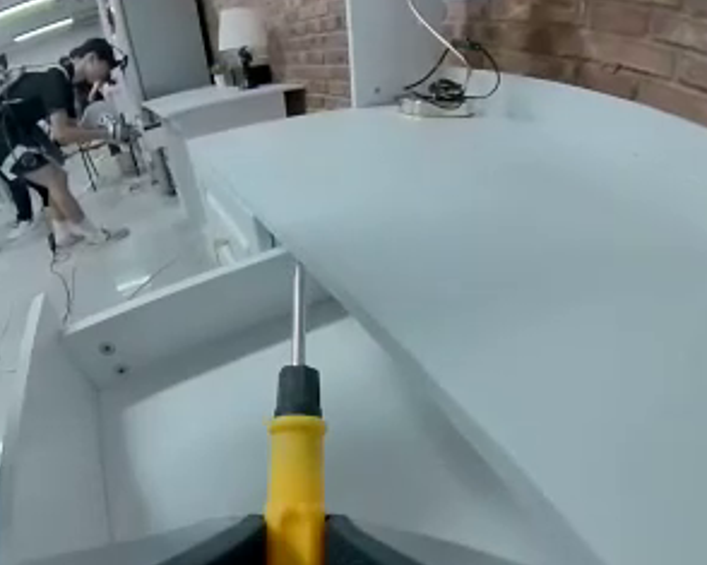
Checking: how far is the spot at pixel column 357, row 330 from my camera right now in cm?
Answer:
38.7
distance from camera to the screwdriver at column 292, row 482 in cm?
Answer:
10.0
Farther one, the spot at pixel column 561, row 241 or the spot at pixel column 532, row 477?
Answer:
spot at pixel column 561, row 241
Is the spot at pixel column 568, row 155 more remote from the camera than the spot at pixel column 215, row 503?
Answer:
Yes
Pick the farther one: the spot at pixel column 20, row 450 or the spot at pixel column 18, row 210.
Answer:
spot at pixel column 18, row 210
